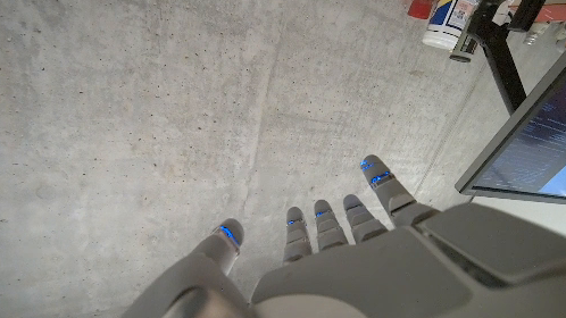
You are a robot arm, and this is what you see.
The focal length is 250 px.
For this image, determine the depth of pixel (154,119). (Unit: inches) Depth: 31.6 in.
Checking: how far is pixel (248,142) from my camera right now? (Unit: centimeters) Estimated at 97.1 cm.
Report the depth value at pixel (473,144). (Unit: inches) It's about 65.4 in away.
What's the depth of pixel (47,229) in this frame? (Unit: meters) Close to 0.789 m.
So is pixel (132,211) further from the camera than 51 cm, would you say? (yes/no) Yes.
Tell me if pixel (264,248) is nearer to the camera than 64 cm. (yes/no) No.
